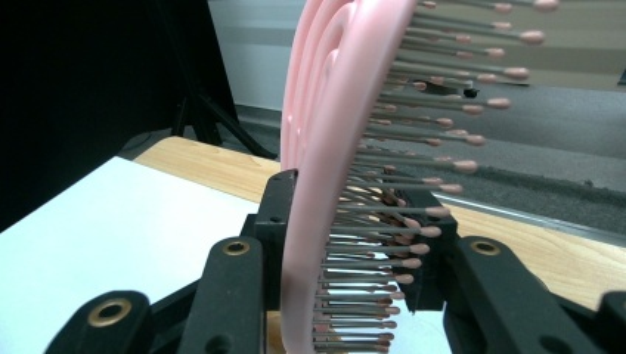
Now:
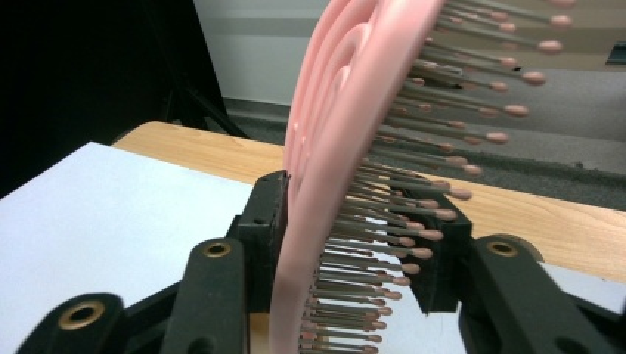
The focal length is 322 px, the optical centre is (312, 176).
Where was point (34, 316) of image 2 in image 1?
hidden
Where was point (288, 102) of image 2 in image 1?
hidden
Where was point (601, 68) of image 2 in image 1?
[613, 88]
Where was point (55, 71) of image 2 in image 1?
[75, 77]
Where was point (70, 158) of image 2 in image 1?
[96, 172]
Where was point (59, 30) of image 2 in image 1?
[81, 38]
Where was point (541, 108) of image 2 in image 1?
[551, 124]
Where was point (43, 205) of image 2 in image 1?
[73, 220]
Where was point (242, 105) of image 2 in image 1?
[253, 112]
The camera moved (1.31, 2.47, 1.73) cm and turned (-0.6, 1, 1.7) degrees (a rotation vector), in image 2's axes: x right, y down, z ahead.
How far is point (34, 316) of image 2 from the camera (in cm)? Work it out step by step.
Same point in image 1: hidden, so can't triangulate
Depth ~ 26.3 cm
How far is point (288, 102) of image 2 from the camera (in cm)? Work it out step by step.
Same point in image 1: hidden, so can't triangulate
Depth ~ 158.9 cm
